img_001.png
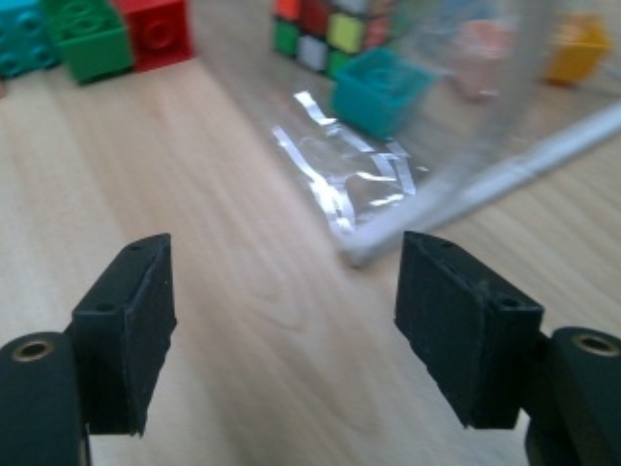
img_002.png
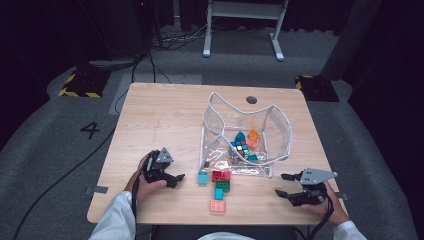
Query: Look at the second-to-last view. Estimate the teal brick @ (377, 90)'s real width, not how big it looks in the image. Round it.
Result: 3 centimetres.
